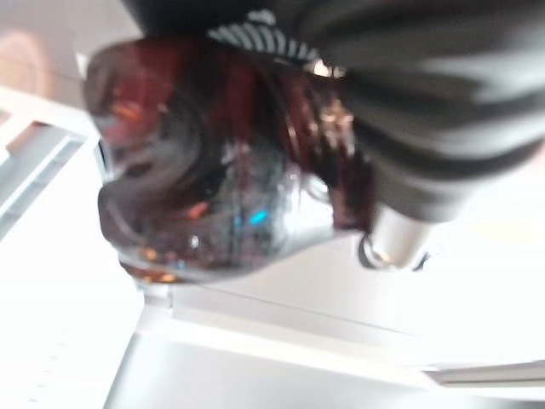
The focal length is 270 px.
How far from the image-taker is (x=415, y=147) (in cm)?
7.1

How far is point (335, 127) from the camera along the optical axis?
0.103 m

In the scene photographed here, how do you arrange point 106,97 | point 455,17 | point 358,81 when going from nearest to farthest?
1. point 455,17
2. point 358,81
3. point 106,97

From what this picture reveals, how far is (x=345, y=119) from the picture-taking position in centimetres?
9.3

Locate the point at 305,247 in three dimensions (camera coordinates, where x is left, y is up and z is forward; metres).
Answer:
(-0.014, -0.014, 0.133)

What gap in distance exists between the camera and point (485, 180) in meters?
0.072

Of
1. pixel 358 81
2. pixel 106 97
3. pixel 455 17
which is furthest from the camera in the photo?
pixel 106 97

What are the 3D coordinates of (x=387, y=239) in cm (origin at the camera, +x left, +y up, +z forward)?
(-4.4, -0.8, 10.8)

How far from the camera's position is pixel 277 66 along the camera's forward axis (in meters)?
0.088

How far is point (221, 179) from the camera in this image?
103mm

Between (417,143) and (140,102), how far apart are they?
93mm

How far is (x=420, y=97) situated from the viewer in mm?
60

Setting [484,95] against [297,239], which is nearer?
[484,95]

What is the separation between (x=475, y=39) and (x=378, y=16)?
17mm

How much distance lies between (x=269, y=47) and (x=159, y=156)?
6.0 cm

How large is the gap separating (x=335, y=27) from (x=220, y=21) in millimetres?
63

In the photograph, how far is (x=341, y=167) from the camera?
10.7cm

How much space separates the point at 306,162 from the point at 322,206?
2.2cm

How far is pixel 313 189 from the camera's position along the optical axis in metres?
0.120

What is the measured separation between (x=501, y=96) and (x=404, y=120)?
1.9 cm

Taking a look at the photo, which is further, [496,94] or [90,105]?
[90,105]

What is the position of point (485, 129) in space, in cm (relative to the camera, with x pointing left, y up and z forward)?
(-4.6, 2.0, 5.9)

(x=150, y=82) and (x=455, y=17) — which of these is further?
(x=150, y=82)
